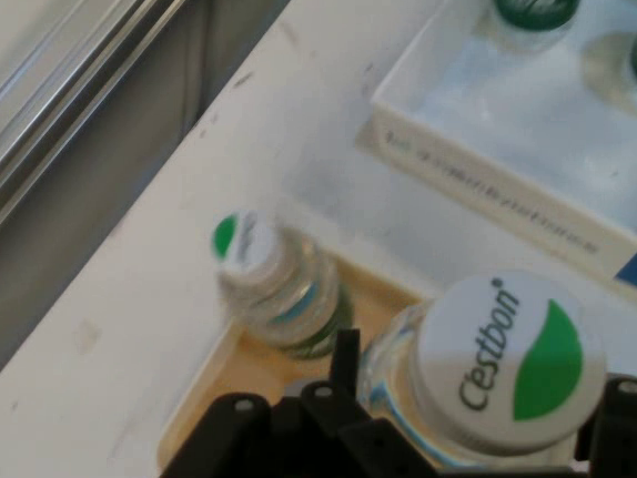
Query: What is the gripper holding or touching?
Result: A clear bottle
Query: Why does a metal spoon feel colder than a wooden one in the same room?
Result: Metal conducts heat away from your hand faster than wood does.
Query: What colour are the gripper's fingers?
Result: Black
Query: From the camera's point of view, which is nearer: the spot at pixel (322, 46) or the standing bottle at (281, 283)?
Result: the standing bottle at (281, 283)
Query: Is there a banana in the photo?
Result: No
